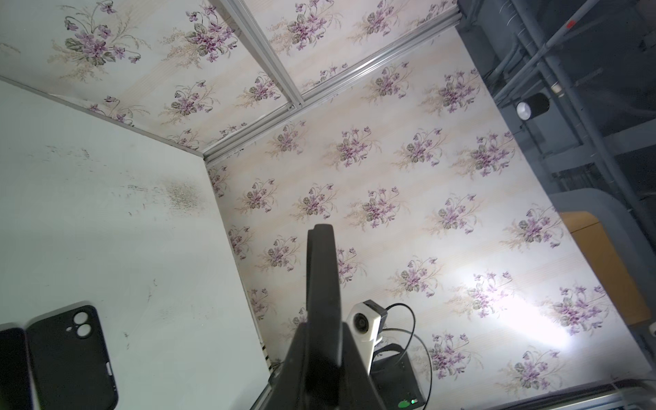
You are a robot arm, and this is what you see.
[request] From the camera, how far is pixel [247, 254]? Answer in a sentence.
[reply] Pixel [247, 254] lies at roughly 83.6 centimeters from the camera.
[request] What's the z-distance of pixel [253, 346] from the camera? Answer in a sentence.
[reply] The camera is separated from pixel [253, 346] by 67.4 centimeters.
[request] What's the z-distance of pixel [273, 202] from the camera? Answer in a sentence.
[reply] The picture puts pixel [273, 202] at a depth of 83.1 centimeters.
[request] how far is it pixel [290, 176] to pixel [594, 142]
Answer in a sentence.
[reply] The distance separating pixel [290, 176] and pixel [594, 142] is roughly 237.2 centimeters.
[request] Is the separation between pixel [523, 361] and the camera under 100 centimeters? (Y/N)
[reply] Y.
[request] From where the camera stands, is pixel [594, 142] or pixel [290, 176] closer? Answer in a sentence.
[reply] Comparing pixel [594, 142] and pixel [290, 176], the smaller distance from the camera belongs to pixel [290, 176].
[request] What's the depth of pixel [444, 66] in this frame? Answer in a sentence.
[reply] The depth of pixel [444, 66] is 74.4 centimeters.
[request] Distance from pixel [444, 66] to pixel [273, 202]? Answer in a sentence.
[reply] Between pixel [273, 202] and pixel [444, 66], the distance is 70.4 centimeters.
